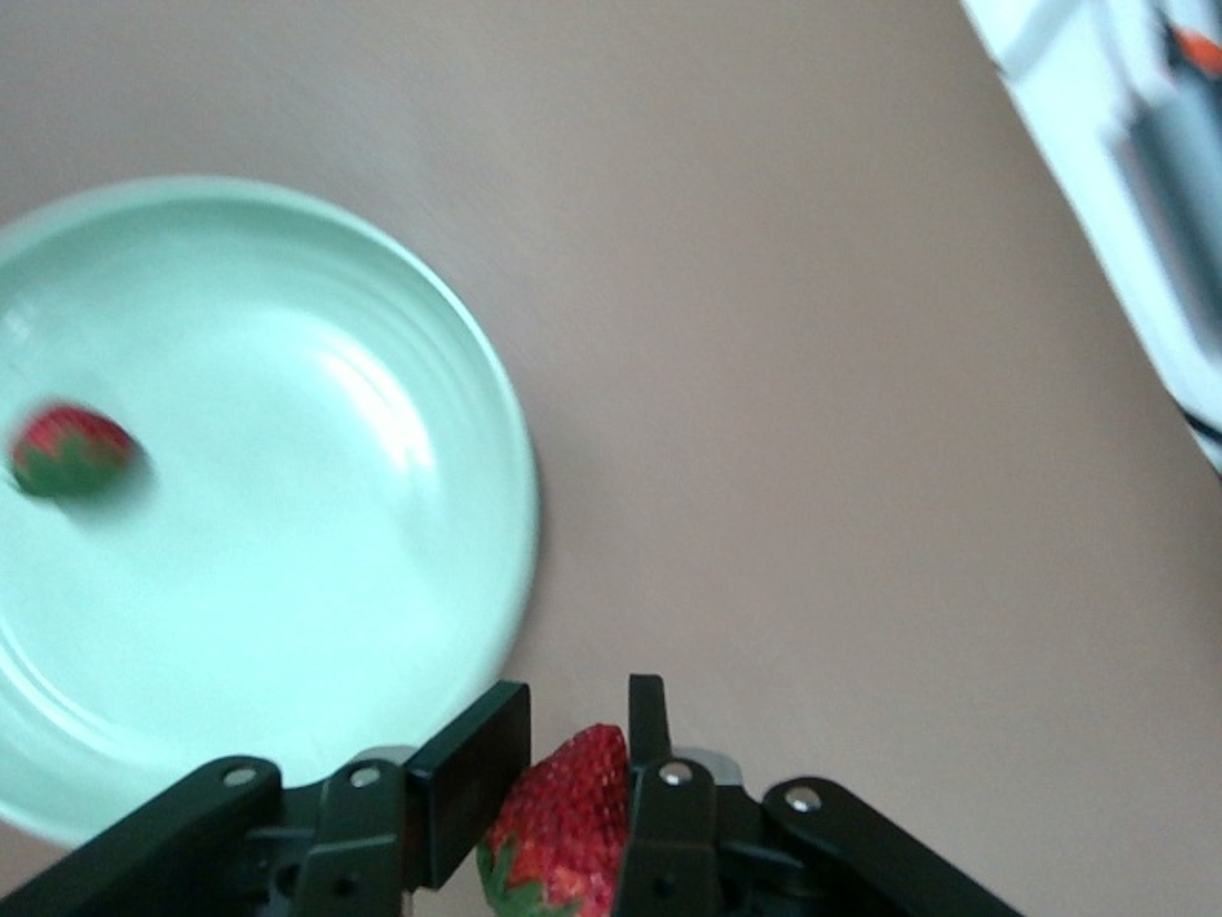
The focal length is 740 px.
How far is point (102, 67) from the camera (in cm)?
25.3
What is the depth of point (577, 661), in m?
0.248
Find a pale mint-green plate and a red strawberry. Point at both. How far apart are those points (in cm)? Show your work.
Pale mint-green plate: at (294, 593), depth ~ 23.8 cm
Red strawberry: at (69, 449), depth ~ 21.3 cm
Offset in the image plane ~ 7.1 cm
Depth offset = 23.8 - 21.3 = 2.5 cm
Distance = sqrt(offset in the image plane**2 + depth offset**2) = sqrt(7.1**2 + 2.5**2) = 7.5 cm
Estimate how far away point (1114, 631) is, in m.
0.266
